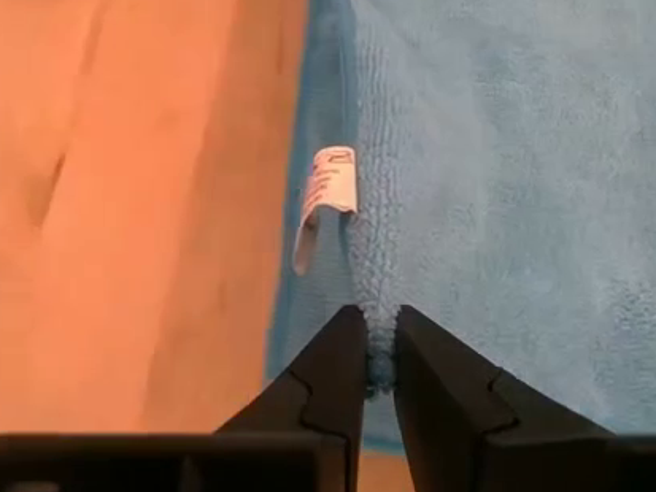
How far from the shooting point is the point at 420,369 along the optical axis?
0.083 metres

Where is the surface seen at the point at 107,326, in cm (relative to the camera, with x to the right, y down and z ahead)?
(-6.9, 2.5, 16.2)

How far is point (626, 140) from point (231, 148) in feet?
0.450

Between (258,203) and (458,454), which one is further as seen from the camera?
(258,203)

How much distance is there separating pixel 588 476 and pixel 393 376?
5.9 centimetres

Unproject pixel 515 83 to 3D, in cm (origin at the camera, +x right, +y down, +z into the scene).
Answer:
(6.4, -5.6, 17.5)

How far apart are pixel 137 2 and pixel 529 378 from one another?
0.193 m

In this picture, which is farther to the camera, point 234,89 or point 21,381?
point 234,89

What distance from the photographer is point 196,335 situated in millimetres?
162

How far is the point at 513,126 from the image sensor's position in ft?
0.554

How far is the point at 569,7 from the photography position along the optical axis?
189mm

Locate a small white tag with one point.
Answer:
(329, 186)

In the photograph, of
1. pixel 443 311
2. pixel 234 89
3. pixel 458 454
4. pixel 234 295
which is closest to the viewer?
pixel 458 454

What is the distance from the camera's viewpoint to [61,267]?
16.7 cm

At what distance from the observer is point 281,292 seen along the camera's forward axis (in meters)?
0.164

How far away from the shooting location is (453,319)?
143mm

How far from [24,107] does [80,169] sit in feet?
0.111

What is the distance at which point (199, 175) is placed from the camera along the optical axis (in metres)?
0.178
